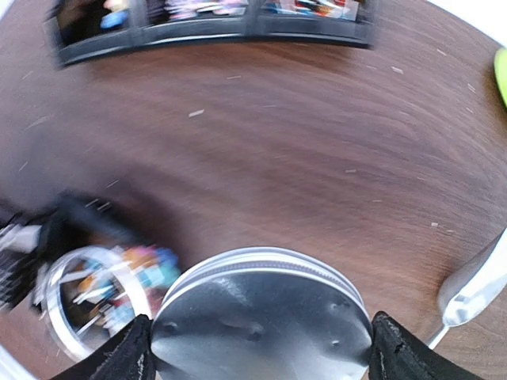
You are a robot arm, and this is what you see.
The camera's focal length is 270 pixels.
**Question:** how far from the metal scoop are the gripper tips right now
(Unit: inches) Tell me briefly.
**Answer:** It's 8.4 in.

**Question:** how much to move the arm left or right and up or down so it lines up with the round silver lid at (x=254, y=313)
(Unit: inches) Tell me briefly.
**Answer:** I'd say 0.1 in left and 0.8 in up.

